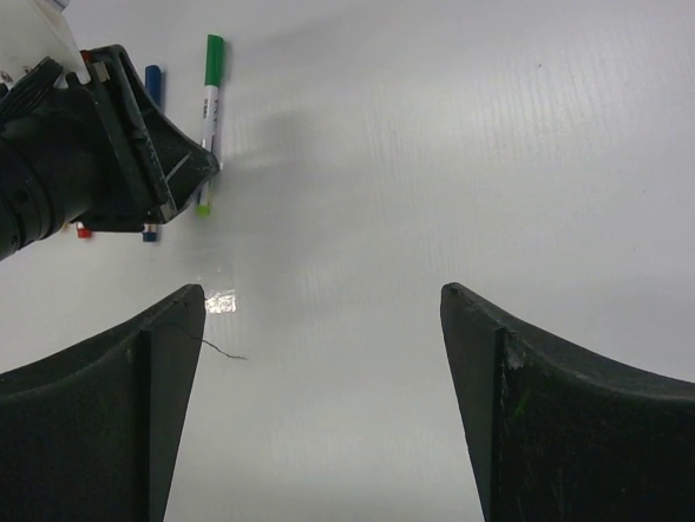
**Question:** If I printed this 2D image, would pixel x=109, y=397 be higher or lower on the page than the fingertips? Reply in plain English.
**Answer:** In the 2D image, pixel x=109, y=397 appears lower than the fingertips.

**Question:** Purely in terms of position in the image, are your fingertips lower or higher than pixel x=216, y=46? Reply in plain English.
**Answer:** In the image, the fingertips appear lower than pixel x=216, y=46.

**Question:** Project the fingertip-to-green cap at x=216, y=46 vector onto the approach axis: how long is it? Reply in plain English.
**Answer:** To be level with the green cap at x=216, y=46, the gripper must still advance 25.8 centimetres.

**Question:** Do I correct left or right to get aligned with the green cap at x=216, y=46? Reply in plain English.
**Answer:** In the photo, the green cap at x=216, y=46 is found to the left of the gripper.

